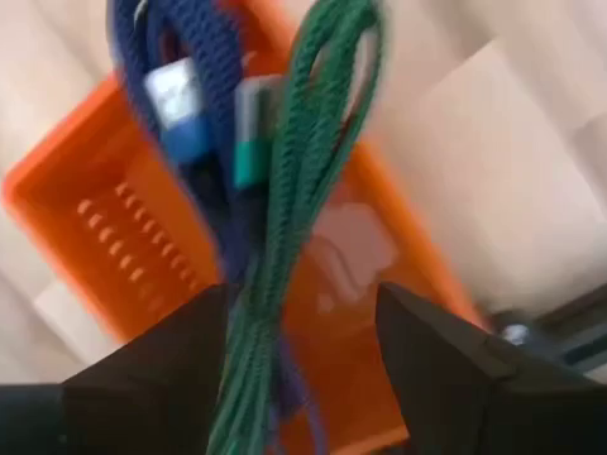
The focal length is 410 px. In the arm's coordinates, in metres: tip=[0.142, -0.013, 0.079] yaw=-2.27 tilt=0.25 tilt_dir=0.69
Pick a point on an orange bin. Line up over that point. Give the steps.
Orange bin: pixel (96, 201)
Spot straight below the gripper: (335, 214)
Offset right in the image ≈ -0.096 m
Offset up in the image ≈ 0.009 m
Image right, in the arm's axes = (cos(yaw), sin(yaw)) = (cos(-2.27), sin(-2.27)) = (-0.644, -0.765)
Image up, in the arm's axes = (-sin(yaw), cos(yaw)) = (0.765, -0.644)
Move = offset right * image right + offset up * image up = -0.096 * (-0.644, -0.765) + 0.009 * (0.765, -0.644) = (0.069, 0.068) m
Goal = tip + move = (0.142, -0.013) + (0.069, 0.068) = (0.211, 0.055) m
Distance to move = sqrt(0.069^2 + 0.068^2) = 0.097 m
Already lined up (within 0.02 m)? 0.097 >= 0.02, so no
